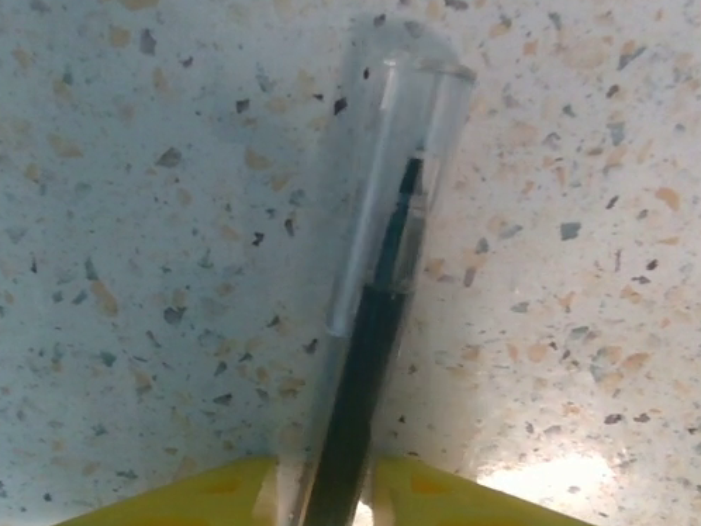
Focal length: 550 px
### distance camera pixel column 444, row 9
76 millimetres

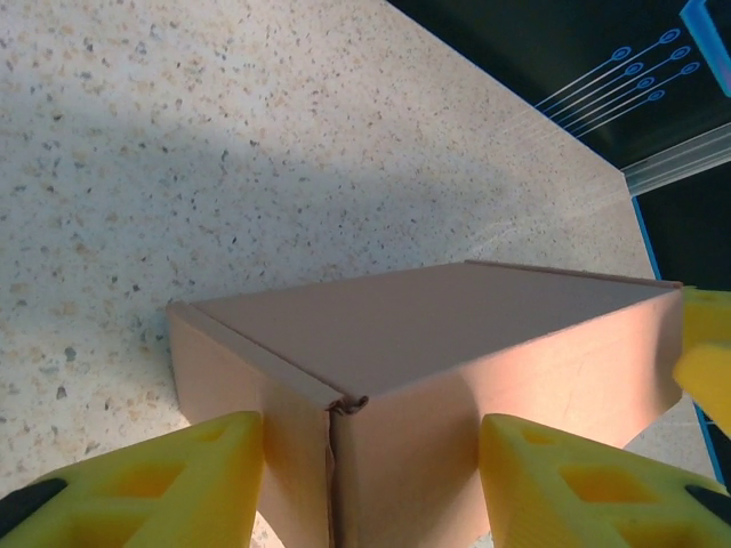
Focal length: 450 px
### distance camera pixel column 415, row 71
333 millimetres

